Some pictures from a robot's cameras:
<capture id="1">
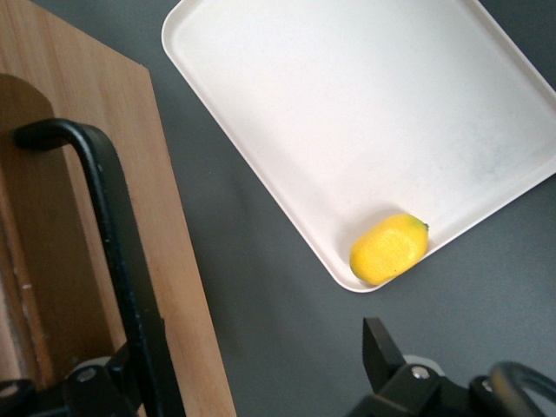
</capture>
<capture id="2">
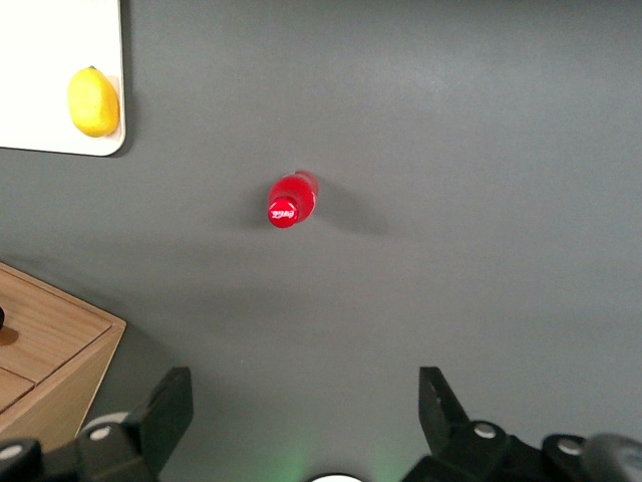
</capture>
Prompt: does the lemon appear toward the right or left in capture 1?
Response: Right

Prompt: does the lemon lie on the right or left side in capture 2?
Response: Left

